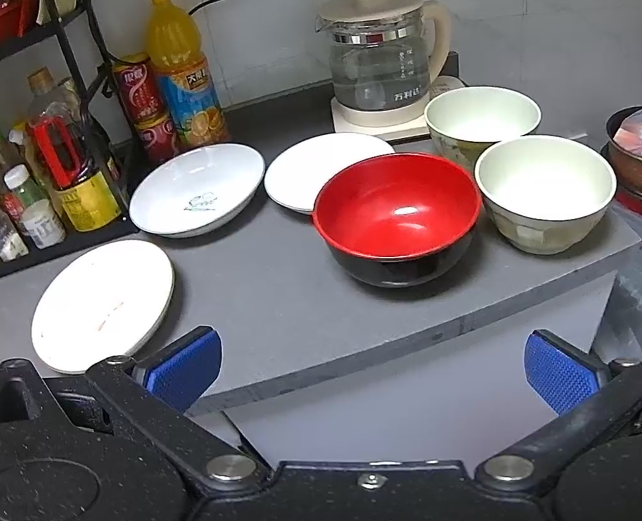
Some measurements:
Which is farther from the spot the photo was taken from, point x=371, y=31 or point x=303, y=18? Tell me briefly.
Point x=303, y=18, I'd say.

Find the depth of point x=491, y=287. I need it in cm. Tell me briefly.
It's 45.9 cm away.

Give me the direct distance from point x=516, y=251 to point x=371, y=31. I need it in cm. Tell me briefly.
Just about 34.2 cm.

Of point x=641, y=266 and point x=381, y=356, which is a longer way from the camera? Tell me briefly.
Farther: point x=641, y=266

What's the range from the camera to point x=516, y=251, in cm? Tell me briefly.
I'd say 48.3 cm.

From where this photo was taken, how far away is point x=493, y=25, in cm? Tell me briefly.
About 77.3 cm.

